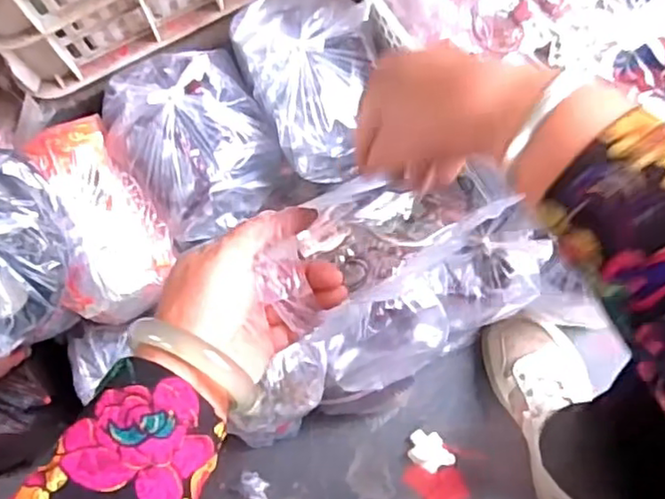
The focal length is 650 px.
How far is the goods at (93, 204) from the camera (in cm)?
58.3
